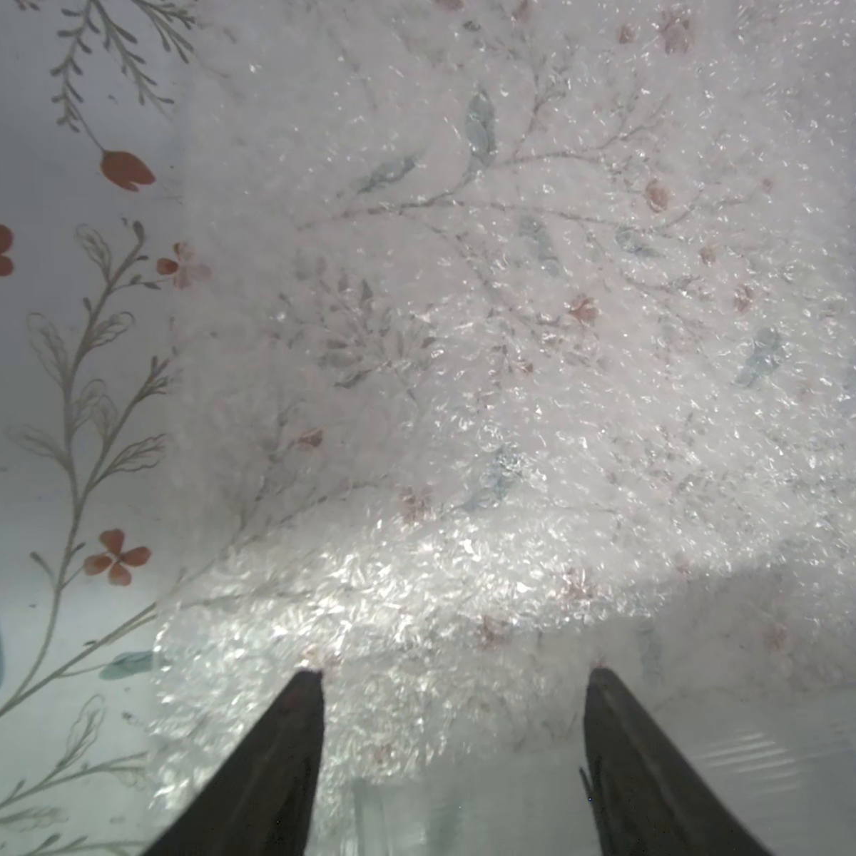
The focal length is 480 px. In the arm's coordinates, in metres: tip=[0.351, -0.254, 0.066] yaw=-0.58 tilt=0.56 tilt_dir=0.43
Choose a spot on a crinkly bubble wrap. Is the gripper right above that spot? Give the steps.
Crinkly bubble wrap: pixel (539, 328)
Where the gripper would land: (411, 593)
Offset right in the picture: about 0.044 m
Offset up in the picture: about 0.081 m
Picture right, in the arm's axes = (cos(yaw), sin(yaw)) = (cos(-0.58), sin(-0.58)) = (0.836, -0.548)
Picture up, in the arm's axes = (-sin(yaw), cos(yaw)) = (0.548, 0.836)
Move = offset right * picture right + offset up * picture up = 0.044 * (0.836, -0.548) + 0.081 * (0.548, 0.836) = (0.081, 0.044) m
Target = tip + move = (0.351, -0.254) + (0.081, 0.044) = (0.432, -0.210) m
Length of the move = sqrt(0.081^2 + 0.044^2) = 0.092 m
Lined up (within 0.02 m)? 0.092 >= 0.02, so no
